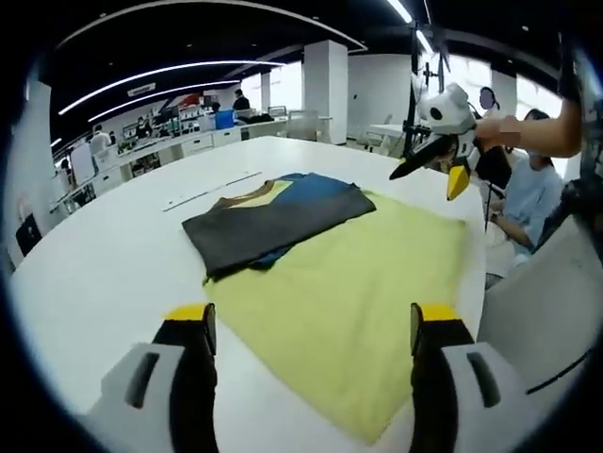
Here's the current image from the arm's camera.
I wonder if the folded garment at 274,222 is further away from the camera than the long thin white strip at 213,192. nope
How far off is the pale yellow template at 358,293 from whoever took this picture in millimetres? The camera is 206 mm from the pale yellow template at 358,293.
Check whether the distance from the camera to the spot at pixel 325,276 is below 510 mm. yep
Can you tell how far the spot at pixel 402,66 is from the camera in millimetres? It's about 3020 mm away.
The spot at pixel 211,252 — depth in millimetres? Close to 253 mm.
Quick check: how far is the long thin white strip at 213,192 from the spot at pixel 376,75 in millimetres? About 4864 mm apart.
So how far away from us is the spot at pixel 293,384 in this picture in millimetres? 124 mm, roughly.
Find the real distance, not the image one, between the folded garment at 274,222 and the pale yellow template at 358,293. Use millimetres. Around 172 mm.
